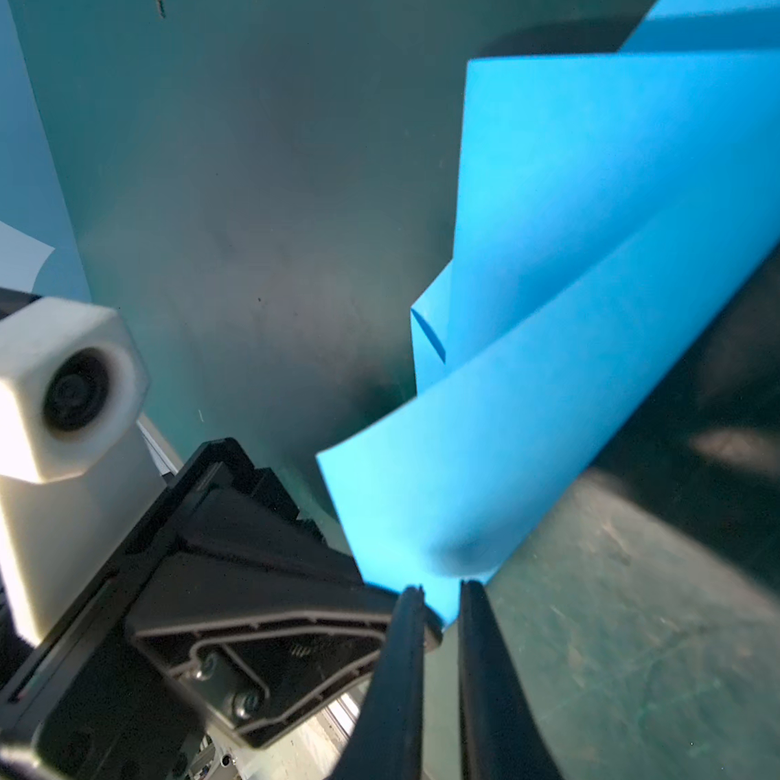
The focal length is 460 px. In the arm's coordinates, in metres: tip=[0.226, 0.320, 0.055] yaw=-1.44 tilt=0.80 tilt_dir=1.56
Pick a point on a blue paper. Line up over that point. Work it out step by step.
Blue paper: pixel (646, 168)
Going straight down, the gripper lands at: (542, 506)
Gap right in the picture ≈ 0.018 m
Gap up in the picture ≈ 0.079 m
Picture right, in the arm's axes = (cos(yaw), sin(yaw)) = (cos(-1.44), sin(-1.44)) = (0.130, -0.991)
Picture up, in the arm's axes = (-sin(yaw), cos(yaw)) = (0.991, 0.130)
Move = gap right × picture right + gap up × picture up = 0.018 × (0.130, -0.991) + 0.079 × (0.991, 0.130) = (0.081, -0.008) m
Target = tip + move = (0.226, 0.320) + (0.081, -0.008) = (0.307, 0.312) m
Distance to move = √(0.081² + (-0.008)²) = 0.081 m
Already lined up (within 0.02 m)? 0.081 ≥ 0.02, so no
